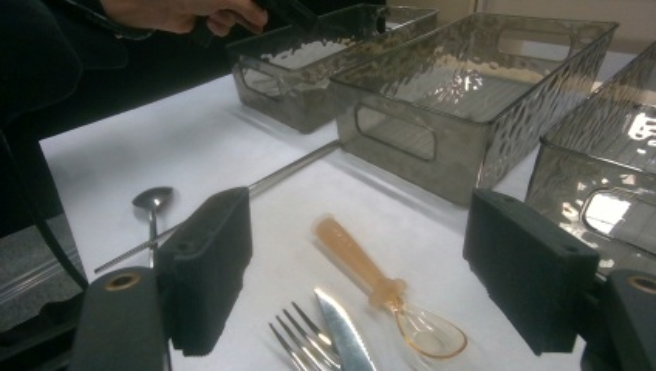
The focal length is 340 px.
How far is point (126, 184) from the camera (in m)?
0.35
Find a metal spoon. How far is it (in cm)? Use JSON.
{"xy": [153, 197], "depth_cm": 32.1}
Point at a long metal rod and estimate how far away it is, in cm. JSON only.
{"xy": [283, 173], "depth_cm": 33.0}
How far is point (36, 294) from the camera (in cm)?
109.3
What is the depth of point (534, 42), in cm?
39.9
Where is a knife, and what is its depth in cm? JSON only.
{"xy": [347, 339], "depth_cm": 19.0}
